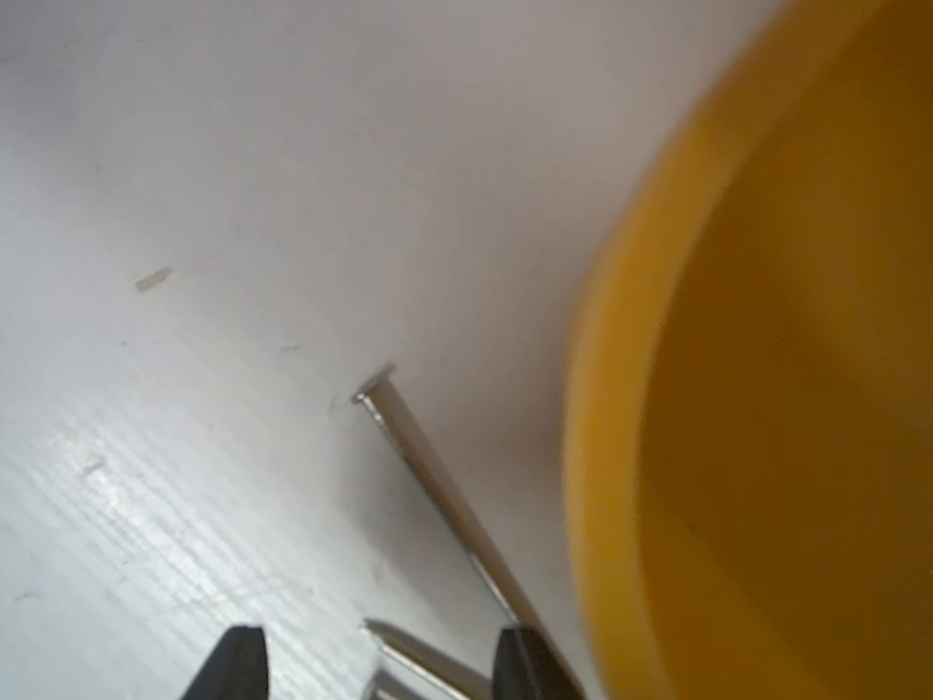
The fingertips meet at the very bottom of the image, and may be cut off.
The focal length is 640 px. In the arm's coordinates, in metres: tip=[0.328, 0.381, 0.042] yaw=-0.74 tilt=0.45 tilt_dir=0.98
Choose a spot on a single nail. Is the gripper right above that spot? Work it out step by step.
Single nail: at (437, 482)
Going straight down, the gripper lands at: (393, 577)
Error right in the picture ~ 0.008 m
Error up in the picture ~ 0.018 m
Picture right, in the arm's axes = (cos(yaw), sin(yaw)) = (cos(-0.74), sin(-0.74)) = (0.738, -0.674)
Picture up, in the arm's axes = (-sin(yaw), cos(yaw)) = (0.674, 0.738)
Move = error right * picture right + error up * picture up = 0.008 * (0.738, -0.674) + 0.018 * (0.674, 0.738) = (0.018, 0.008) m
New position = tip + move = (0.328, 0.381) + (0.018, 0.008) = (0.346, 0.389) m
Length of the move = sqrt(0.018**2 + 0.008**2) = 0.01970 m
Lined up (within 0.02 m)? 0.01970 < 0.02, so yes
